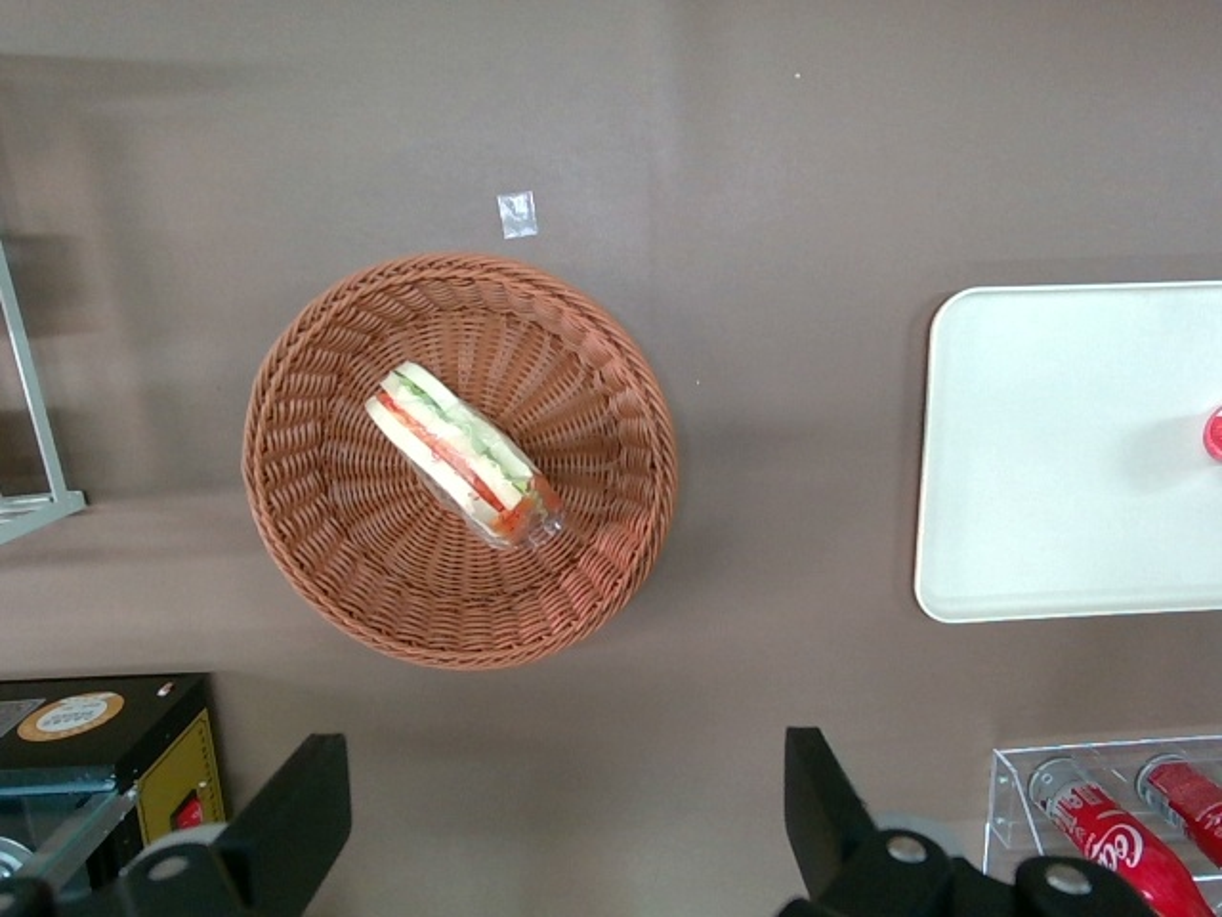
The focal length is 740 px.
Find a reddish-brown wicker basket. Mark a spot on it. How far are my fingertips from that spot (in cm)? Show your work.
Where the fingertips would meet: pixel (561, 707), depth ≈ 16.3 cm
Reddish-brown wicker basket: pixel (524, 348), depth ≈ 53.3 cm
Ahead = object depth - fingertip depth = 53.3 - 16.3 = 37.0 cm
Right of the fingertips ≈ -5.4 cm
Down from the fingertips ≈ -13.9 cm
Distance = sqrt(ahead^2 + right^2 + down^2) = sqrt(37.0^2 + (-5.4)^2 + (-13.9)^2) = 39.9 cm
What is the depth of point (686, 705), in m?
0.618
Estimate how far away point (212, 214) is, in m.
0.517
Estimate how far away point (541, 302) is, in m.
0.493
